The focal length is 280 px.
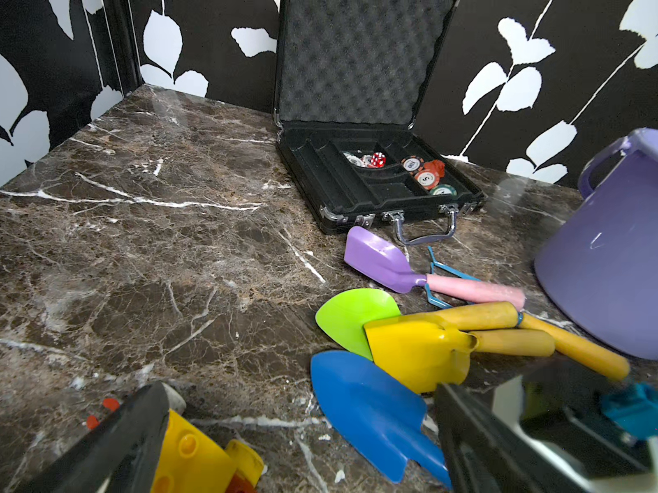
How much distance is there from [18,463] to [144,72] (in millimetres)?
611

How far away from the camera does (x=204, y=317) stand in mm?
236

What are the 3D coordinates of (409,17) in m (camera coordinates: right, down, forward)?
(0.126, -0.343, 0.449)

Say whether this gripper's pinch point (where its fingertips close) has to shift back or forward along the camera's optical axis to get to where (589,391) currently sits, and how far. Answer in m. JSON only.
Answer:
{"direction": "forward", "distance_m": 0.046}

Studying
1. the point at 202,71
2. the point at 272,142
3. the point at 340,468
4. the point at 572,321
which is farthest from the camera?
the point at 202,71

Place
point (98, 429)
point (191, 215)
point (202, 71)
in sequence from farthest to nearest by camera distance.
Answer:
point (202, 71)
point (191, 215)
point (98, 429)

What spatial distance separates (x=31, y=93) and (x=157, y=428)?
0.49 m

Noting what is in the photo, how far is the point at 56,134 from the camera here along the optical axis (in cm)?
37.1

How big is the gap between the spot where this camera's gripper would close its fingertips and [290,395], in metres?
0.14

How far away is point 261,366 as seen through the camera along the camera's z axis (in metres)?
0.23

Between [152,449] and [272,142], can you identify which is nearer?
[152,449]

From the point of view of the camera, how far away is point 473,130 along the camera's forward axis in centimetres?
63.5

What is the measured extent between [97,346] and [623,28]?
2.842 feet

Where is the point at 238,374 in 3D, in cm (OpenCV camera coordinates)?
(-7.3, 9.5, 21.5)

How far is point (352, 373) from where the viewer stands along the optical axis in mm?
232

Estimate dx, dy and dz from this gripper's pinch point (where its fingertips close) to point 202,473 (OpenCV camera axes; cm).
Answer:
(-4.8, 5.0, 2.8)

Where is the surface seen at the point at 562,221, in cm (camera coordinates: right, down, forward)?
(43.0, -4.5, 56.6)

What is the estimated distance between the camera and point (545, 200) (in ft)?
2.00

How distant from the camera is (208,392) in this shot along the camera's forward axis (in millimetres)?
201

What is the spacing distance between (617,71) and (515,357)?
59.4cm

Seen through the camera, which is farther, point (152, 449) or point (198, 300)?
point (198, 300)

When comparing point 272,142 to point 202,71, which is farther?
point 202,71

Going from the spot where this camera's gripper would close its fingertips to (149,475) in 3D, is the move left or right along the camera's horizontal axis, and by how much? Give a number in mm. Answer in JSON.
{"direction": "left", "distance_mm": 44}

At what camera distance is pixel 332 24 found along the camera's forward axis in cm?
39.8

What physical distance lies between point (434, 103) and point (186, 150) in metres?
0.50

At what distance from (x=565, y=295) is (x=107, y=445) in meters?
0.46

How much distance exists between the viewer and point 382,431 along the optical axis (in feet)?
0.68
